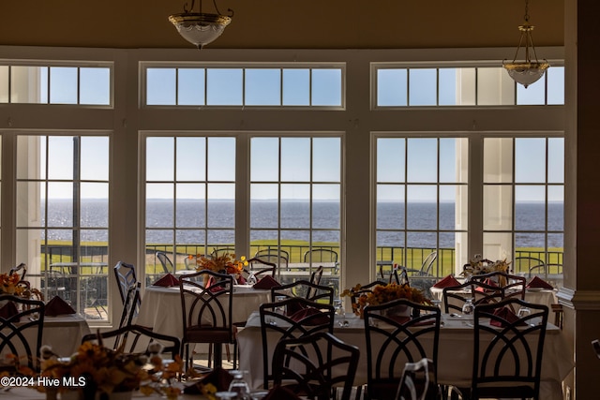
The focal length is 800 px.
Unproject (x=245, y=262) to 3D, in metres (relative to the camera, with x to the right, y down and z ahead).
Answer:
(-0.57, 0.65, 8.35)

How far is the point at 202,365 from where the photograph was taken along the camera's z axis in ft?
27.9

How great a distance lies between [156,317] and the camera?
7645 millimetres

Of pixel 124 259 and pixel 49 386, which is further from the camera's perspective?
pixel 124 259

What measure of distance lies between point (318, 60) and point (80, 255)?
3.54 metres

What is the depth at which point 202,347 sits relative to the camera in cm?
922

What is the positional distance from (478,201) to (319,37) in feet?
8.57

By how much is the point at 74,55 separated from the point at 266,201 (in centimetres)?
277

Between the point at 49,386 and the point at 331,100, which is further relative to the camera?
the point at 331,100

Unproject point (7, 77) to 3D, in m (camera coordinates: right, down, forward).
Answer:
(-3.37, -1.42, 9.27)

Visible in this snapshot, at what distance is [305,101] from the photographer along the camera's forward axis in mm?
9297

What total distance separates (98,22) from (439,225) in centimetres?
455

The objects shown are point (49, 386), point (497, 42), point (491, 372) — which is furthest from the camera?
point (497, 42)

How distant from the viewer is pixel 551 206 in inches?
1189

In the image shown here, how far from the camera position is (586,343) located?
6.17 m

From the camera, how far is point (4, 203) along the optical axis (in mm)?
9211

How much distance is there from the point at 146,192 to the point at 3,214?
1.65 meters

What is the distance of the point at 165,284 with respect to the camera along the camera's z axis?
314 inches

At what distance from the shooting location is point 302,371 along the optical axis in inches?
216

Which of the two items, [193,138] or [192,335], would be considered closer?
[192,335]

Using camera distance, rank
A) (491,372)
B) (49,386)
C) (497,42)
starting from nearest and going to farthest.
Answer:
(49,386) → (491,372) → (497,42)

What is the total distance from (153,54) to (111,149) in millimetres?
1190

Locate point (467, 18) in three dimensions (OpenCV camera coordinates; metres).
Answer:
(1.90, -2.06, 9.09)
